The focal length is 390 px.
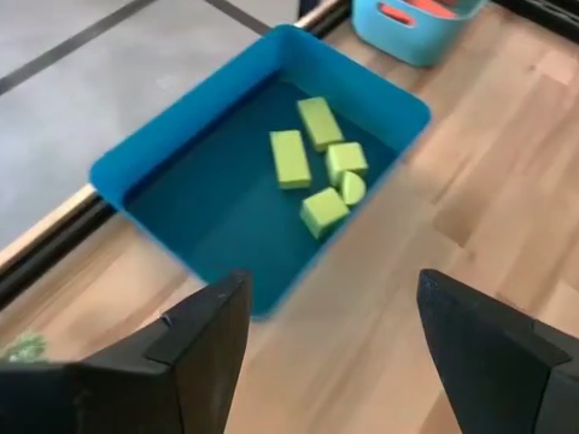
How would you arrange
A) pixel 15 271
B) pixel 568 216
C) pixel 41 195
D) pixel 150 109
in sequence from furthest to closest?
pixel 150 109 → pixel 41 195 → pixel 568 216 → pixel 15 271

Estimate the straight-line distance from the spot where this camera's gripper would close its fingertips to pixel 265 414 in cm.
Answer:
23.4

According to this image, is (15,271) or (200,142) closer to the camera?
(15,271)

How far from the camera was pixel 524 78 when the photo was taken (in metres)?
0.48

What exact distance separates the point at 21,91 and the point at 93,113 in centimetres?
33.1

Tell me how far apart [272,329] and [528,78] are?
17.38 inches

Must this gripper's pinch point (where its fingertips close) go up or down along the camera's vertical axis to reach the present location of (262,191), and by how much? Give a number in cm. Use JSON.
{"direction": "up", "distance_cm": 4.5}

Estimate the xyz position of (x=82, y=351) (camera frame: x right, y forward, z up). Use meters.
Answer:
(-0.165, 0.316, -0.107)

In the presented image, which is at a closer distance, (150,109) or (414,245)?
(414,245)

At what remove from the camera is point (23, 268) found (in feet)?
1.10

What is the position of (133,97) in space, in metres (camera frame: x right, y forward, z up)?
(-0.637, 1.624, 0.490)

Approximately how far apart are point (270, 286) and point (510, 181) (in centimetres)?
27.7

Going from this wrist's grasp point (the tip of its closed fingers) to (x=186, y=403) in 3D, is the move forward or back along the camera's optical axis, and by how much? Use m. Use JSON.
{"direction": "back", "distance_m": 0.046}

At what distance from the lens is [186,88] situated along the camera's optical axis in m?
1.65

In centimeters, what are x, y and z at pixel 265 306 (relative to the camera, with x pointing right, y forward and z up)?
(-2.0, 33.5, -7.7)

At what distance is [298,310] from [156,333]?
275mm

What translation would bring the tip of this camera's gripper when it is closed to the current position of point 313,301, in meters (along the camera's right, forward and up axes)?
(0.006, 0.231, -0.054)

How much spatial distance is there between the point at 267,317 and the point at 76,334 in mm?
155

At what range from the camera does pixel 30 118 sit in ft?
5.11

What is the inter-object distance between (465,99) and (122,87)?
5.069 ft

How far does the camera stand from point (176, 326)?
0.235 feet

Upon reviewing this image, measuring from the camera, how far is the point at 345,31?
0.50 m

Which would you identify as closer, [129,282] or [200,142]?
[129,282]

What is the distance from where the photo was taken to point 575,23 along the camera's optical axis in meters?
0.51

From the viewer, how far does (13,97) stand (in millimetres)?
1606

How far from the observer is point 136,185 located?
0.37 m

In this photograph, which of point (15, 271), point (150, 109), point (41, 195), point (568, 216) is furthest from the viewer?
point (150, 109)
